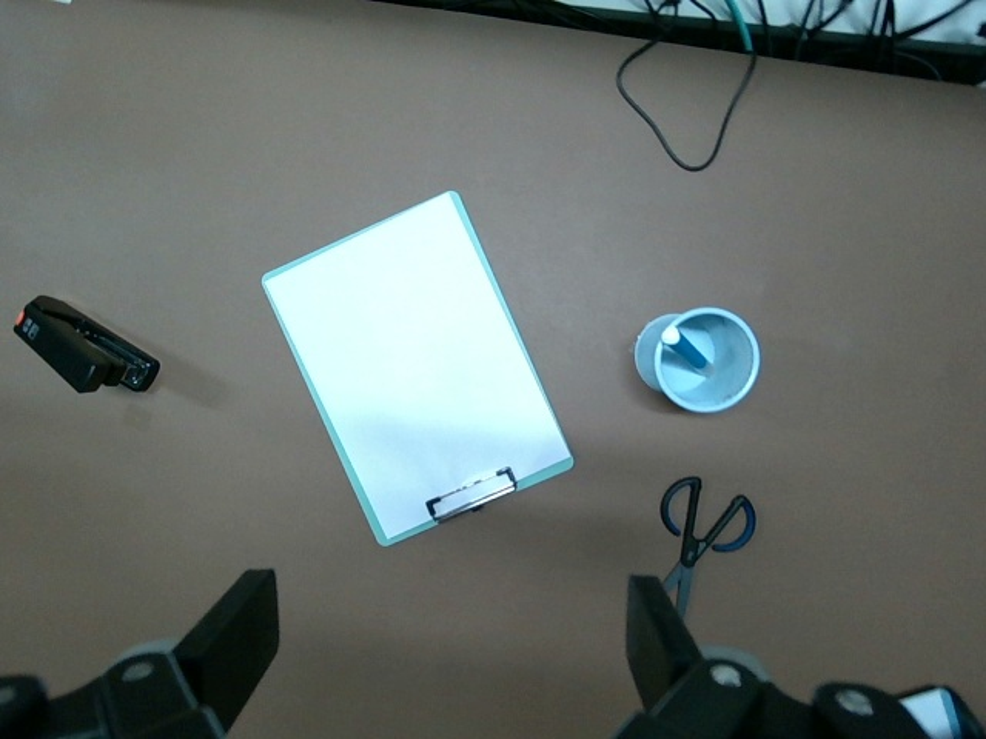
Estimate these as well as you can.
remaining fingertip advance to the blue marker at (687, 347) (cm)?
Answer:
36.6
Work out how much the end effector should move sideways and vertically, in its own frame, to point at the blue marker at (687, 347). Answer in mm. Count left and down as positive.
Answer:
[-182, -40]
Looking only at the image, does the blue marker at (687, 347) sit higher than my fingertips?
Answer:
yes
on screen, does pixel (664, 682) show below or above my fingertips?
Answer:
below
